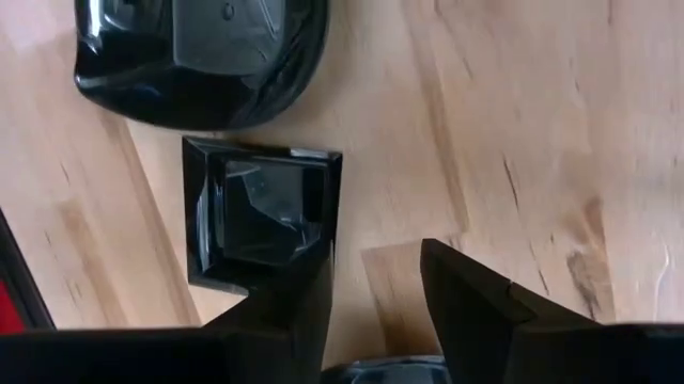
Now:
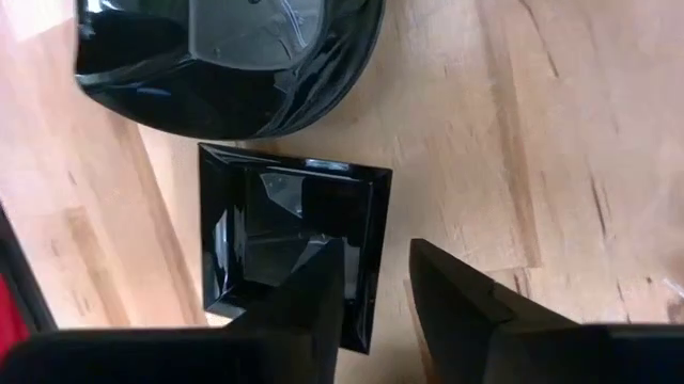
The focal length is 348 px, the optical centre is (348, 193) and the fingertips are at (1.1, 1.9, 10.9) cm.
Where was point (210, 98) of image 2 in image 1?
[193, 95]
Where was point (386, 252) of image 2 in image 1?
[341, 224]
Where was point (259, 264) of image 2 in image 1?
[237, 241]
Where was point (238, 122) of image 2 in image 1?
[216, 117]
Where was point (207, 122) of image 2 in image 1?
[190, 117]
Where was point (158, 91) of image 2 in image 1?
[149, 92]
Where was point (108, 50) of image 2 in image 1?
[106, 58]
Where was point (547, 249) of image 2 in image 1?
[474, 216]
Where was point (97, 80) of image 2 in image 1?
[97, 83]
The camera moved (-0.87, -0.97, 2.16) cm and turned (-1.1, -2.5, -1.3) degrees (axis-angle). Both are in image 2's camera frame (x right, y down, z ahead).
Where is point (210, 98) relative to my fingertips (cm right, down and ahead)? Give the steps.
Match in image 1: (193, 95)
Lens distortion: small
Corrected for the turn = (193, 95) rotated by (1.1, 2.5, 1.3) degrees = (212, 86)
Parallax in y = 86 - 98 = -12 px
Pixels from centre = 86 - 193 = -107 px
Depth = (focal length * move down - pixels from centre * move ahead) / parallax = (348 * (-0.97) - (-107) * 2.16) / (-12) = (-337.56 - (-231.12)) / (-12) = -106.44 / (-12) = 8.9 cm
Right of the camera = (x - centre x) * depth / focal length = (210 - 348) * 8.9 / 348 = -3.5 cm
Down from the camera = (y - centre y) * depth / focal length = (98 - 193) * 8.9 / 348 = -2.4 cm
Offset = (right, down, depth) - fingertips = (-3.5, -2.4, 8.9) - (1.1, 1.9, 10.9) = (-4.6, -4.3, -2.0) cm
Would closing now pinch that exact spot? no
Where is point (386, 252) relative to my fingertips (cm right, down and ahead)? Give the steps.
Match in image 1: (341, 224)
Lens distortion: small
Corrected for the turn = (341, 224) rotated by (1.1, 2.5, 1.3) degrees = (356, 217)
Parallax in y = 217 - 252 = -35 px
Pixels from centre = 217 - 193 = 24 px
Depth = (focal length * move down - pixels from centre * move ahead) / parallax = (348 * (-0.97) - 24 * 2.16) / (-35) = (-337.56 - 51.84) / (-35) = -389.4 / (-35) = 11.1 cm
Right of the camera = (x - centre x) * depth / focal length = (386 - 348) * 11.1 / 348 = 1.2 cm
Down from the camera = (y - centre y) * depth / focal length = (252 - 193) * 11.1 / 348 = 1.9 cm
Offset = (right, down, depth) - fingertips = (1.2, 1.9, 11.1) - (1.1, 1.9, 10.9) = (0.1, 0.0, 0.2) cm
Would closing now pinch that exact spot? yes
